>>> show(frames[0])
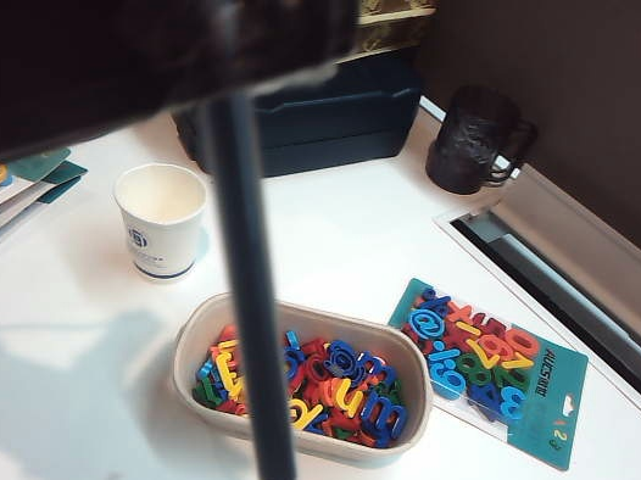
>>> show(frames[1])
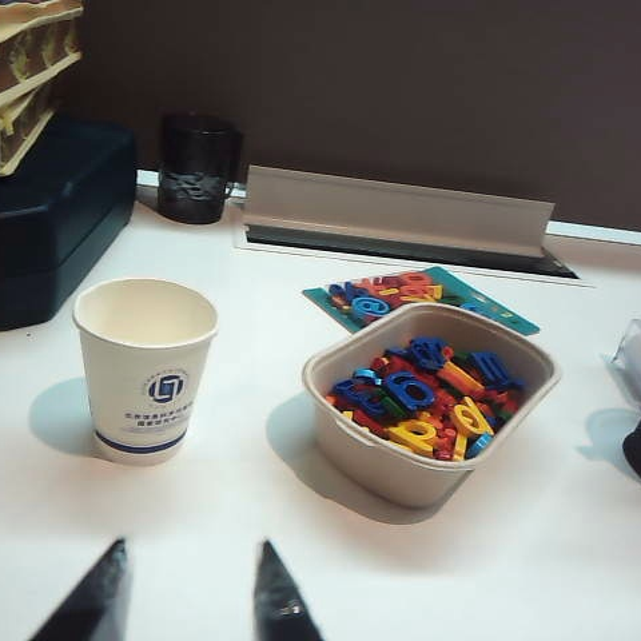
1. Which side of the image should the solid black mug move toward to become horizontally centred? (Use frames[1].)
Right
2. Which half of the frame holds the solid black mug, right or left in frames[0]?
Right
